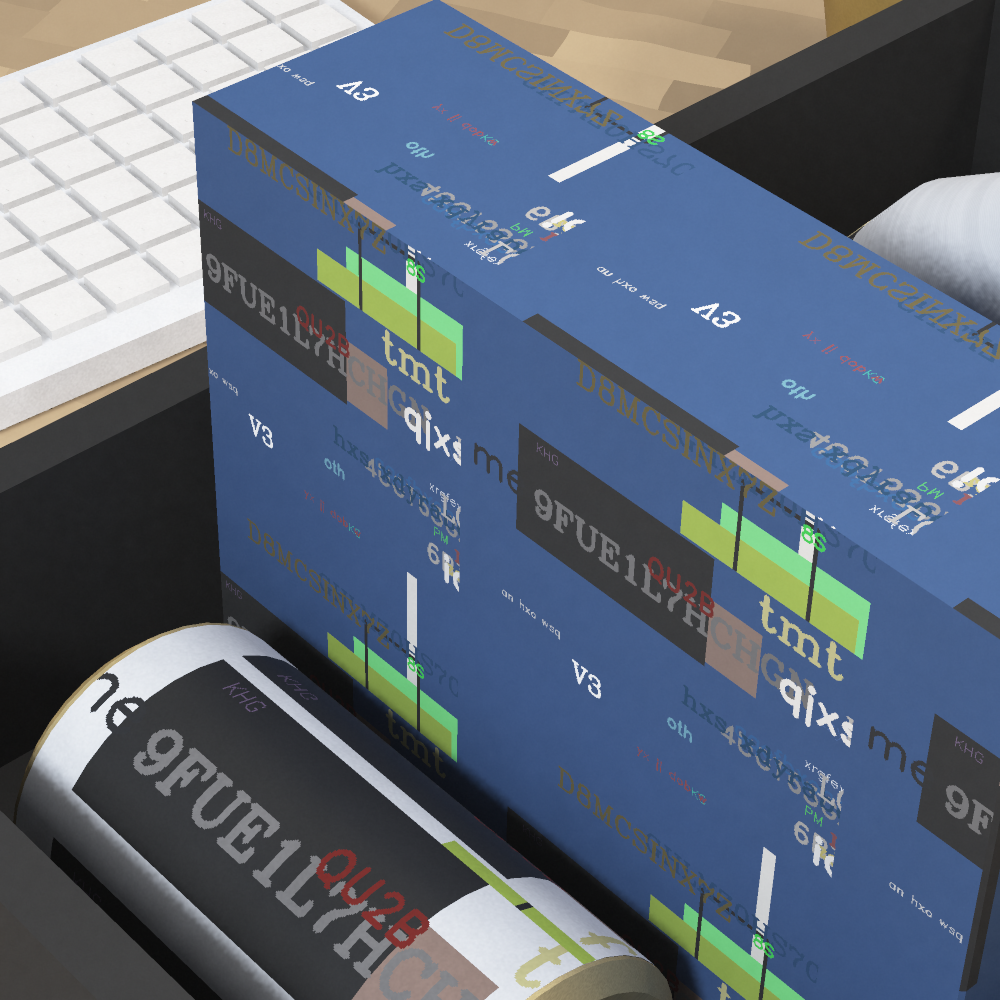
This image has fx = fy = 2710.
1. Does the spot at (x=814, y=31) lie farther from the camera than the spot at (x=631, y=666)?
Yes.
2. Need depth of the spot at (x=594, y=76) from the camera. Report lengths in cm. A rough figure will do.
It's roughly 81 centimetres from the lens.
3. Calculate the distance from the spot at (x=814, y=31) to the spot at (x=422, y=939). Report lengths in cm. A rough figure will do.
~44 centimetres
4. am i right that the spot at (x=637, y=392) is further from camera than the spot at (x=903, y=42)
No.
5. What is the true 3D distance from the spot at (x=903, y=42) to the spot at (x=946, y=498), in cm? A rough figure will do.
~30 centimetres
